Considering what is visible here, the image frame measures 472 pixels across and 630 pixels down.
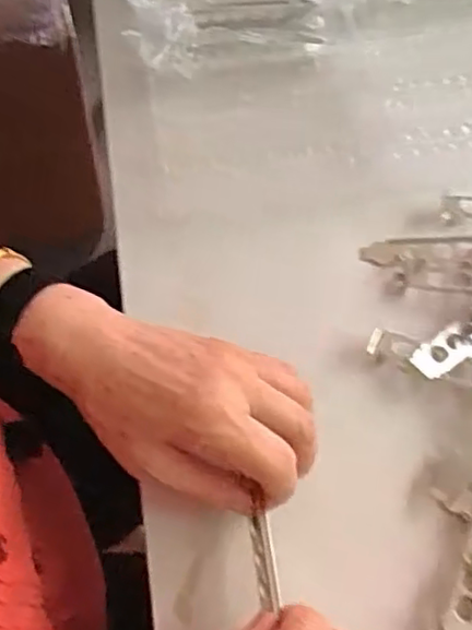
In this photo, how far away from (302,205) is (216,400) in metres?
0.202

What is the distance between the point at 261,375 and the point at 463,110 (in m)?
0.297

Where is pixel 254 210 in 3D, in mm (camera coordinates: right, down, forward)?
(12, -75, 494)

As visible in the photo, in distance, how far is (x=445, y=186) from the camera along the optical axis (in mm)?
516

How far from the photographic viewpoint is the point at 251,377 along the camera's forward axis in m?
0.373

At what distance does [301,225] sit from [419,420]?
0.156 meters

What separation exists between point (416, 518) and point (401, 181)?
23.7 centimetres

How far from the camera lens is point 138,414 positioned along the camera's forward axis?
1.148 feet

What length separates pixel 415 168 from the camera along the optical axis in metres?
0.516

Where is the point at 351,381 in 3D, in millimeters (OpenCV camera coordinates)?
(71, 42, 448)

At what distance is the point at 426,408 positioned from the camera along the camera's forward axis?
43.7 cm

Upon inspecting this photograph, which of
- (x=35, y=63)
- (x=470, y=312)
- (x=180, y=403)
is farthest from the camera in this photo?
(x=35, y=63)

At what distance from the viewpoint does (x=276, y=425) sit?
0.363 meters

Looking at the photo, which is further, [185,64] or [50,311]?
[185,64]

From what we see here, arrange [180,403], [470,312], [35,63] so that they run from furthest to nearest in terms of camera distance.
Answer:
[35,63] > [470,312] > [180,403]

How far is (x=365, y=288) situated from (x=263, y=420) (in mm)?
159

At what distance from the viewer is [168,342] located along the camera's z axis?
1.228 ft

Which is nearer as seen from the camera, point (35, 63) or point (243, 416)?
point (243, 416)

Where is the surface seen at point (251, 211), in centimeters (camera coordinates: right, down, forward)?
(1.0, -7.4, 49.4)

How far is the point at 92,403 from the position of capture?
362 mm

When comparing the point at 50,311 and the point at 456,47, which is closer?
the point at 50,311

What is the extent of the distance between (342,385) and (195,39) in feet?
0.956

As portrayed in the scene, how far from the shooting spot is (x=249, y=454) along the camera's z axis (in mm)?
350
